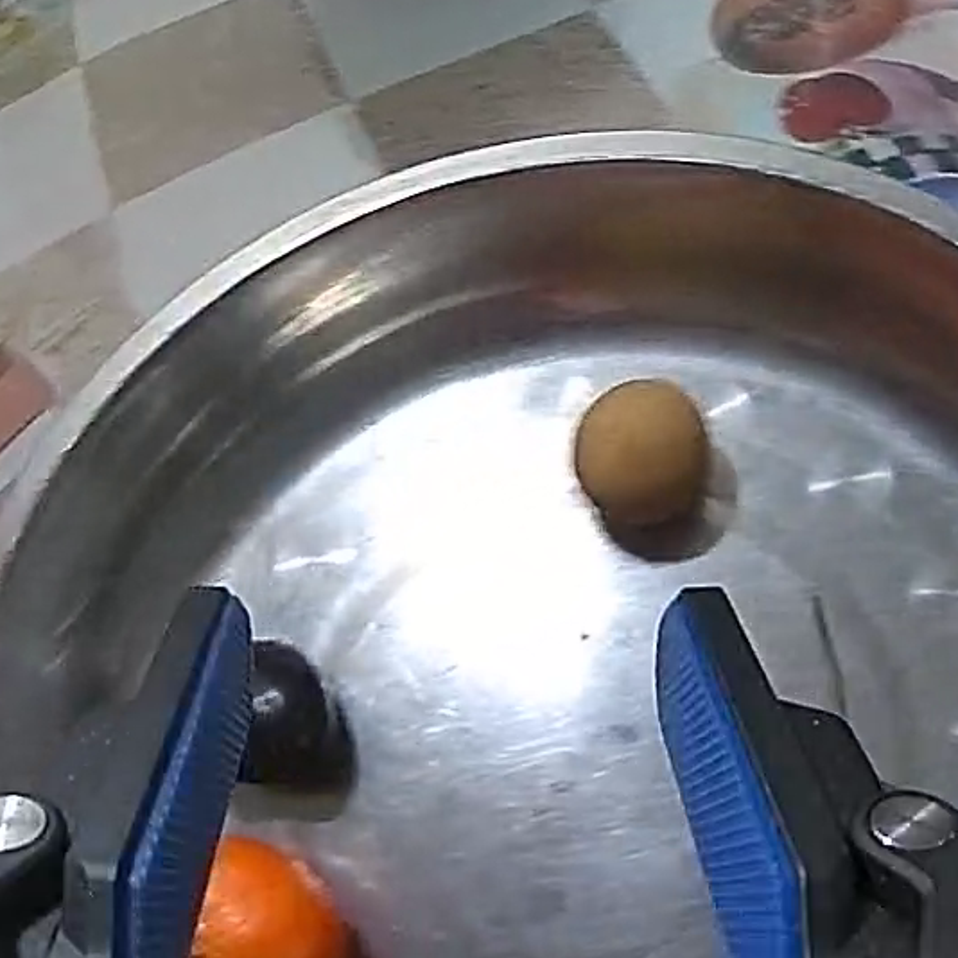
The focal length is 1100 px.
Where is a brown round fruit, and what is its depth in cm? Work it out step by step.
Location: (644, 442)
Edges: (623, 383), (658, 523)
Apparent span = √((658 - 623)² + (523 - 383)²) = 144 px
Actual span ≈ 2.6 cm
Distance from the camera = focal length · actual span / apparent span = 1100 · 2.6 / 144 = 19.9 cm
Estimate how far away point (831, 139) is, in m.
0.238
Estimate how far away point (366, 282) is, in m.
0.220
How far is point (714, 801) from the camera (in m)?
0.091
